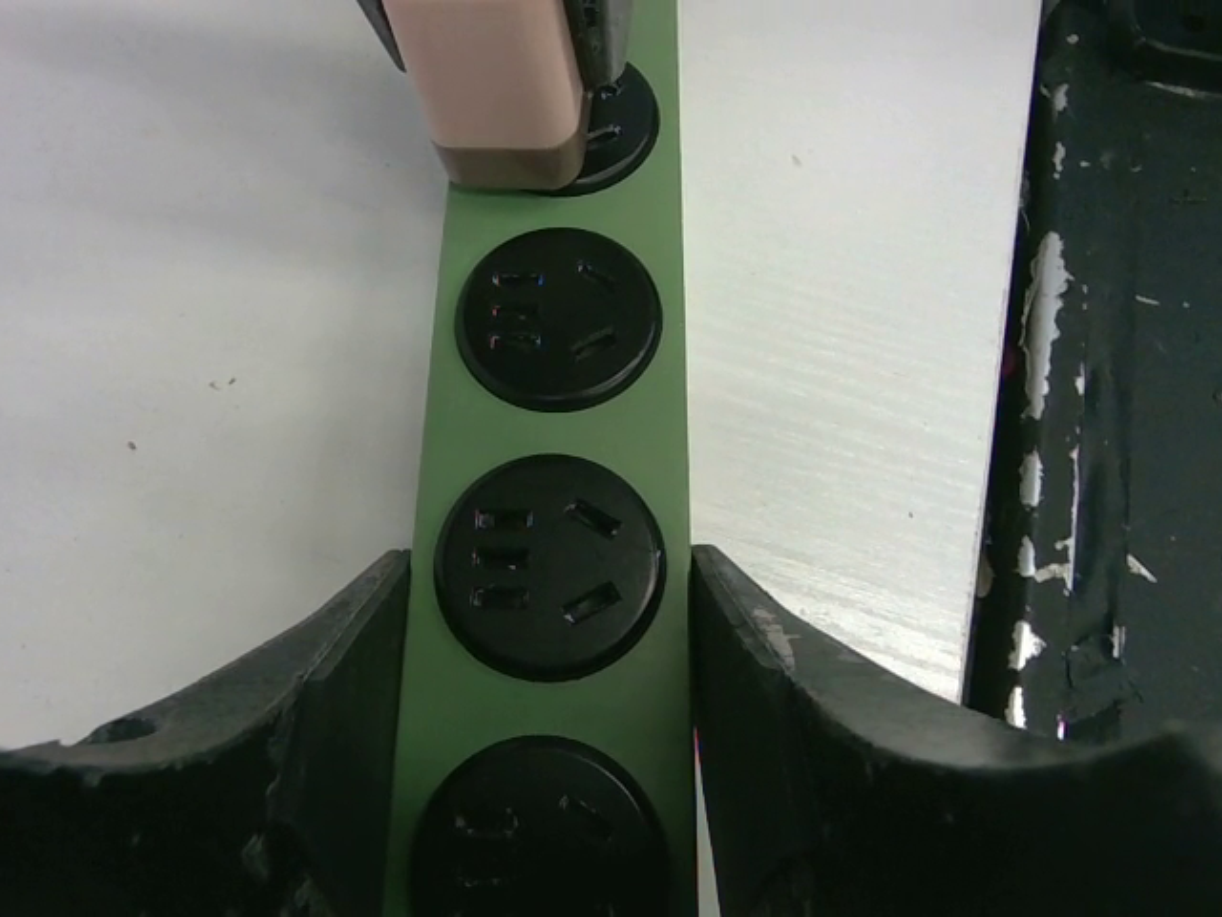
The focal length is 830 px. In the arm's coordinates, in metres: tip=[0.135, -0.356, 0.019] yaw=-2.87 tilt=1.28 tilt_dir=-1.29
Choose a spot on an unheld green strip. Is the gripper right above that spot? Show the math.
Unheld green strip: pixel (468, 707)
Spot straight below the gripper: (552, 564)
Gap right in the picture: about -0.012 m
Gap up in the picture: about -0.027 m
Picture right, in the arm's axes = (cos(yaw), sin(yaw)) = (cos(-2.87), sin(-2.87)) = (-0.963, -0.268)
Picture up, in the arm's axes = (-sin(yaw), cos(yaw)) = (0.268, -0.963)
Move = gap right * picture right + gap up * picture up = -0.012 * (-0.963, -0.268) + (-0.027) * (0.268, -0.963) = (0.004, 0.029) m
New position = tip + move = (0.135, -0.356) + (0.004, 0.029) = (0.139, -0.327) m
Distance to move = sqrt(0.004^2 + 0.029^2) = 0.029 m
Lined up (within 0.02 m)? 0.029 >= 0.02, so no
